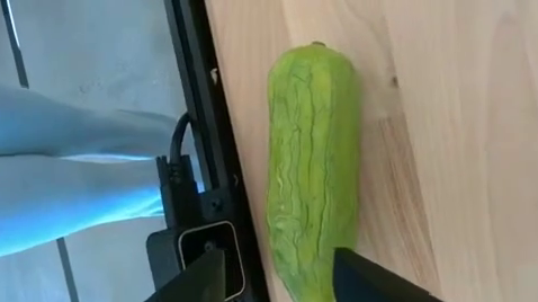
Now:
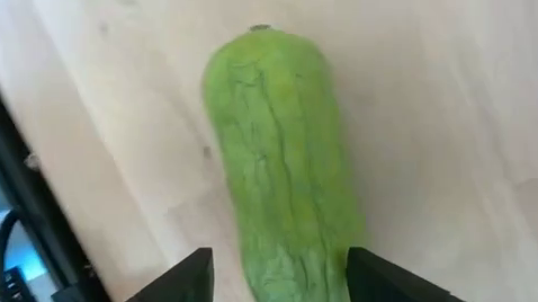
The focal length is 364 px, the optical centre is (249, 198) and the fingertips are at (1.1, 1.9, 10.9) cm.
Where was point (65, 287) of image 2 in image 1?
[214, 188]
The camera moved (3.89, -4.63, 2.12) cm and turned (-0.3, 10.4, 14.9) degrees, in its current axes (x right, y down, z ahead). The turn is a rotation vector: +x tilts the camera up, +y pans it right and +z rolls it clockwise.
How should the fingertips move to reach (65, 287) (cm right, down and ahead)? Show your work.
Same point in image 1: (214, 188)
Lens distortion: small
Without the rotation = (214, 188) rotated by (0.3, -10.4, -14.9) degrees = (144, 204)
Parallax in y = 204 − 287 = -83 px
Pixels from centre = 204 − 198 = 6 px
Depth = (focal length × move down − pixels from centre × move ahead) / parallax = (364 × (-4.63) − 6 × 2.12) / (-83) = (-1685.32 − 12.72) / (-83) = -1698.04 / (-83) = 20.5 cm
Right of the camera = (x − centre x) × depth / focal length = (65 − 249) × 20.5 / 364 = -10.4 cm
Down from the camera = (y − centre y) × depth / focal length = (287 − 198) × 20.5 / 364 = 5.0 cm
Offset = (right, down, depth) − fingertips = (-10.4, 5.0, 20.5) − (1.1, 1.9, 10.9) = (-11.5, 3.1, 9.6) cm
Between the fingers? no
